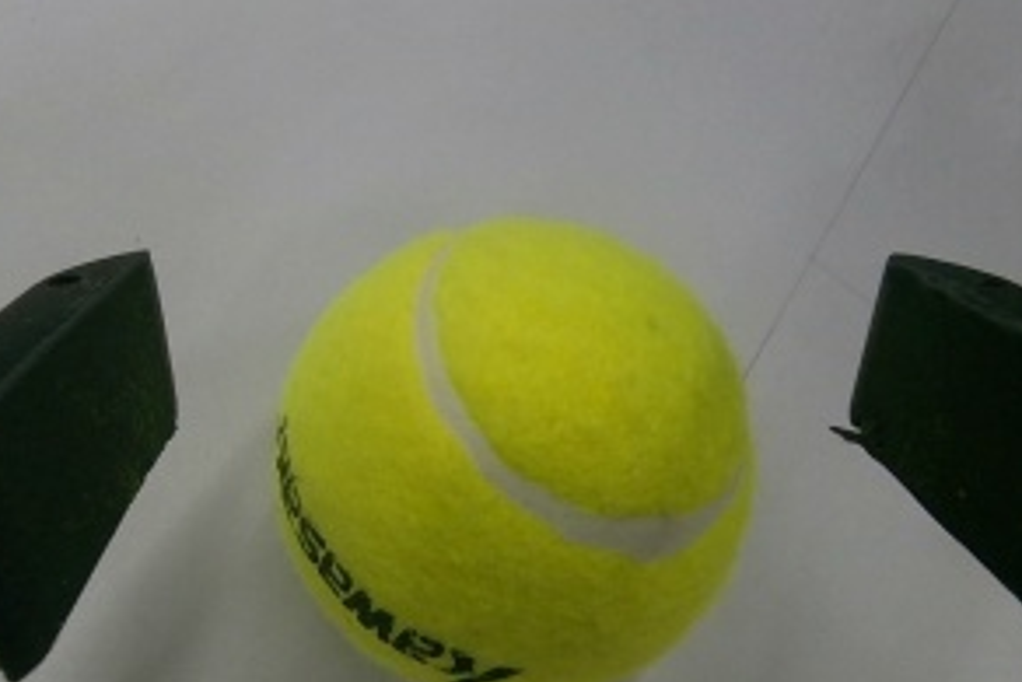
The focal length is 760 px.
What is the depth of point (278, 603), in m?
0.12
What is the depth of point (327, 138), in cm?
16.4
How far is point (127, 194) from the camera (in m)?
0.15
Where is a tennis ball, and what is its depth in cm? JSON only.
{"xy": [512, 466], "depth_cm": 7.9}
